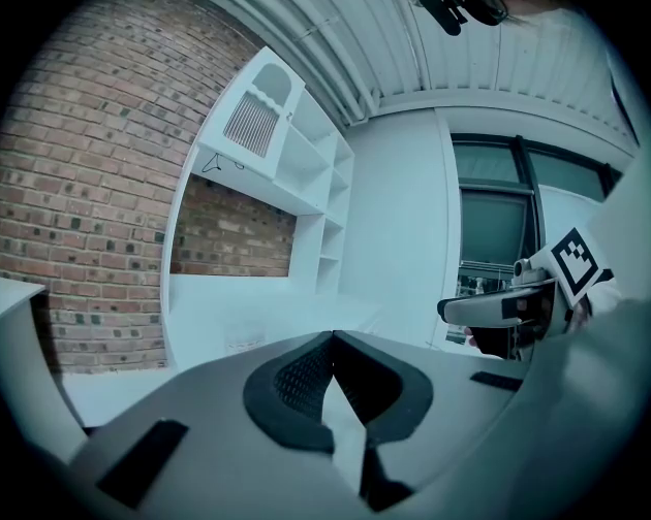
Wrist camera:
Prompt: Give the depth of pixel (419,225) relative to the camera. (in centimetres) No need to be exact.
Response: ~115 cm

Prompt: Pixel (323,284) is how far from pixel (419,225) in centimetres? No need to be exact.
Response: ~91 cm

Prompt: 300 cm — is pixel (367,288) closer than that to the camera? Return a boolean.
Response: true

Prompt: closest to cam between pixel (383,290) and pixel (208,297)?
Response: pixel (208,297)

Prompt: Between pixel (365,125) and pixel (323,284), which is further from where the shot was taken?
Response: pixel (365,125)

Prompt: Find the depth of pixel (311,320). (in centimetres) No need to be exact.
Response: ~55 cm

